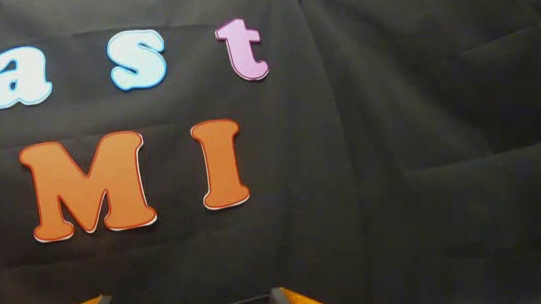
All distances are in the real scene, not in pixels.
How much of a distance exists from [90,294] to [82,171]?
433 millimetres

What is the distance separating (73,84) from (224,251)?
79.4cm

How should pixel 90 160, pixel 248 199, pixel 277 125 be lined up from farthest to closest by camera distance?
pixel 277 125, pixel 248 199, pixel 90 160

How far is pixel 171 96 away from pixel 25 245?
715mm

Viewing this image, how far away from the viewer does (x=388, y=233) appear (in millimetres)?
1225

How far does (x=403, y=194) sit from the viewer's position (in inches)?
46.48

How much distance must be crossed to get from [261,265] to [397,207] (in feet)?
1.93

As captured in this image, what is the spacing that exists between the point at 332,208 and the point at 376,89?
1.870 feet

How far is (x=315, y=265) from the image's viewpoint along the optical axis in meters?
1.19

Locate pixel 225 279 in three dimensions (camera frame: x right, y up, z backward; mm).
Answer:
(-131, -487, -991)

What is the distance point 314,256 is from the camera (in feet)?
3.92

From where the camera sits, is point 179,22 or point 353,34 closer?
point 179,22

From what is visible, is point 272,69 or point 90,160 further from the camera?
point 272,69

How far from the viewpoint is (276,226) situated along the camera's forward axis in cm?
112.9

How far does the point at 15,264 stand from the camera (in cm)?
64.7

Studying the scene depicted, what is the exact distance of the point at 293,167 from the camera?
1207 mm

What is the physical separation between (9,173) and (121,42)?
627 mm

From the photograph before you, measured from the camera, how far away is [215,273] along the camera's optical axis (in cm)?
97.6

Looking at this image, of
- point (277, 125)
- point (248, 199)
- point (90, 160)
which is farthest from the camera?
point (277, 125)

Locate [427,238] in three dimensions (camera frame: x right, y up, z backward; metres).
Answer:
(0.635, -0.366, -1.104)

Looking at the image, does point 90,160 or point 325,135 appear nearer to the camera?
point 90,160

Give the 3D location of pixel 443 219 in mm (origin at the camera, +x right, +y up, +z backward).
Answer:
(673, -274, -1061)

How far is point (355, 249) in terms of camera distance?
4.301 feet
